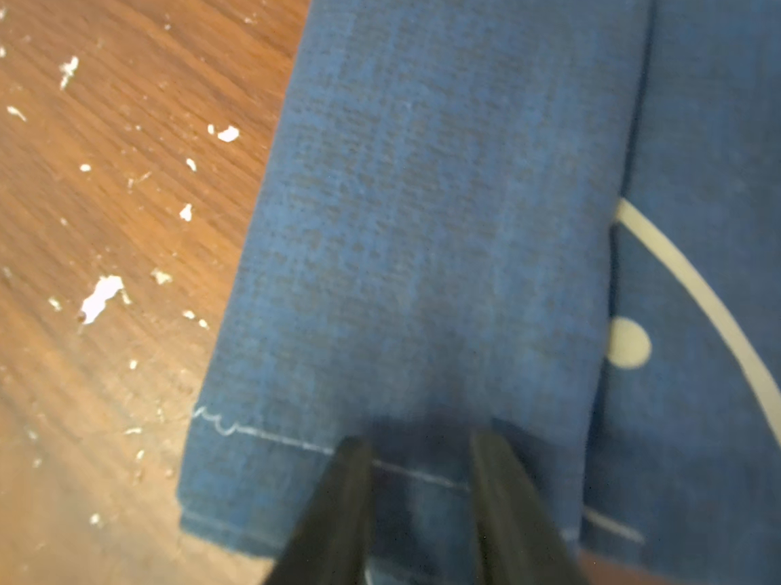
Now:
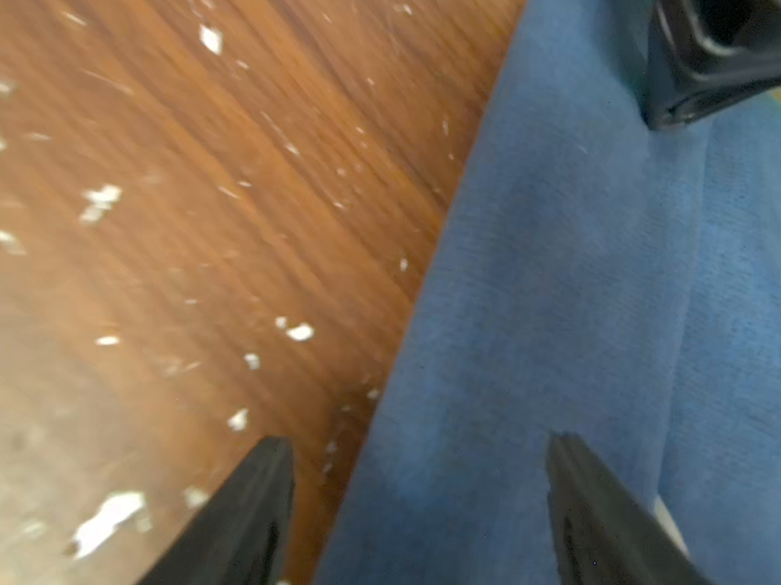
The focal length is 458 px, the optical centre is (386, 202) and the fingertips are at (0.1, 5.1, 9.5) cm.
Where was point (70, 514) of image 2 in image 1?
[78, 293]
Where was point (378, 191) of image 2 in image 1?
out of view
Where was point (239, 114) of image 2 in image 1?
out of view
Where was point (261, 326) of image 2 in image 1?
[195, 135]
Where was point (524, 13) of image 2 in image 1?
out of view
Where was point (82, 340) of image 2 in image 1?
[69, 170]
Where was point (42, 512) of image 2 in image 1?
[57, 292]
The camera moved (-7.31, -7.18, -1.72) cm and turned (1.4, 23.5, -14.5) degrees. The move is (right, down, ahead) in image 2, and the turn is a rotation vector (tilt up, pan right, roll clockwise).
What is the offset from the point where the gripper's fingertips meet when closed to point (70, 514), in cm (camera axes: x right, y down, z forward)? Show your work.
Match in image 1: (78, 293)
Lens distortion: small
Without the rotation = (78, 293) rotated by (-1.4, -23.5, 14.5) degrees = (-360, 201)
Disparity in x = -360 - 70 = -430 px
Pixels from centre = -360 - 386 = -746 px
Depth = (focal length * move right - pixels from centre * move ahead) / disparity = (458 * (-7.31) - (-746) * (-1.72)) / (-430) = (-3347.98 - 1283.12) / (-430) = -4631.1 / (-430) = 10.8 cm
Right of the camera ~ -7.5 cm
Down from the camera ~ 6.9 cm
From the fingertips = (right, down, depth) - fingertips = (-7.5, 6.9, 10.8) - (0.1, 5.1, 9.5) = (-7.6, 1.8, 1.3) cm
Between the fingers? no
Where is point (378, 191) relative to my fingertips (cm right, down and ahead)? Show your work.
Match in image 1: out of view, so can't triangulate
Estimated depth ~ 14.8 cm
Right of the camera = (x - centre x) * depth / focal length = (378 - 386) * 14.8 / 458 = -0.3 cm
Down from the camera = (y - centre y) * depth / focal length = (191 - 202) * 14.8 / 458 = -0.4 cm
From the fingertips = (right, down, depth) - fingertips = (-0.3, -0.4, 14.8) - (0.1, 5.1, 9.5) = (-0.4, -5.5, 5.3) cm
Between the fingers? no
